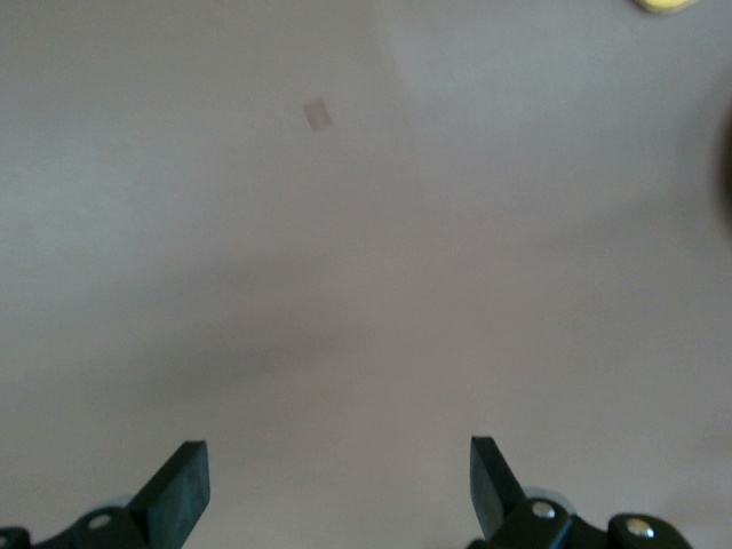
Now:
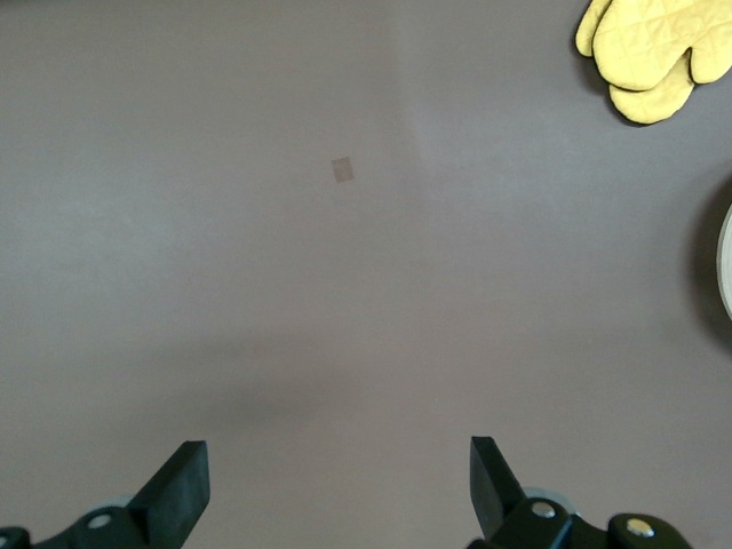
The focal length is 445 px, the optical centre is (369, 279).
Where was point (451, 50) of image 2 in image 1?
out of view
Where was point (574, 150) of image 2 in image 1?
[585, 53]
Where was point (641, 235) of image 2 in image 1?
[664, 145]
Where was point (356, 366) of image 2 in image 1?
[364, 332]
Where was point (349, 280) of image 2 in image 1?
[343, 241]
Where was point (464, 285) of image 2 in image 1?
[472, 228]
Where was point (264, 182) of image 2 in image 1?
[229, 142]
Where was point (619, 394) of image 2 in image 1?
[645, 321]
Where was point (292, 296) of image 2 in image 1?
[283, 268]
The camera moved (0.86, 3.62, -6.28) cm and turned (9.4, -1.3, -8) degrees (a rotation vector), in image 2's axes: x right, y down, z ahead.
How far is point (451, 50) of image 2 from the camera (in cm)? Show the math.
Same point in image 1: out of view, so can't triangulate
Estimated depth ≈ 56.2 cm
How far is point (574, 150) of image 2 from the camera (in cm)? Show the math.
Same point in image 1: (585, 53)
Lens distortion: small
Without the rotation = (585, 53) rotated by (-9.4, 1.3, 8) degrees = (607, 167)
Parallax in x = 607 - 574 = 33 px
Pixels from centre = 607 - 369 = 238 px
Depth = (focal length × move right - pixels from centre × move ahead) / parallax = (445 × 0.86 - 238 × (-6.28)) / 33 = (382.7 - (-1494.64)) / 33 = 1877.34 / 33 = 56.9 cm
